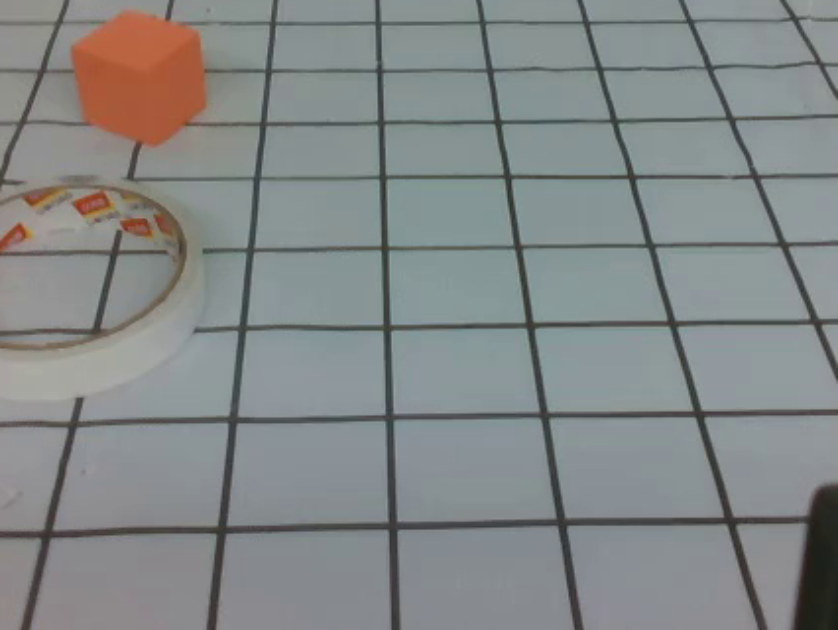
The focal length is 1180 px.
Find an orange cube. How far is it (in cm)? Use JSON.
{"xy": [138, 63], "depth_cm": 47.2}
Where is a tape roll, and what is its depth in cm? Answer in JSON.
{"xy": [2, 369], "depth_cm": 36.2}
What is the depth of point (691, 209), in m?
0.464
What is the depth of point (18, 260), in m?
0.431
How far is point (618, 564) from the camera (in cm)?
33.0
